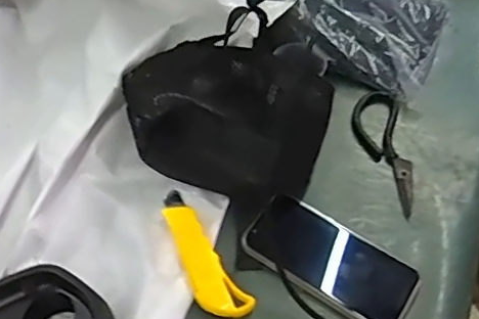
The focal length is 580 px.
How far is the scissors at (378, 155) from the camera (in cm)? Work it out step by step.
Edge pixels: (380, 91), (406, 219)
True span across the view ≈ 14.8 cm
Span in the image = sqrt((406 - 380)^2 + (219 - 91)^2) = 131 px
Distance from the camera = focal length * true span / span in the image = 580 * 14.8 / 131 = 65.5 cm
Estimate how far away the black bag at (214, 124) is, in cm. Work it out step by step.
Edge pixels: (121, 89), (334, 89)
True span across the view ≈ 22.4 cm
Span in the image = 334 - 121 = 213 px
Distance from the camera = focal length * true span / span in the image = 580 * 22.4 / 213 = 61.0 cm
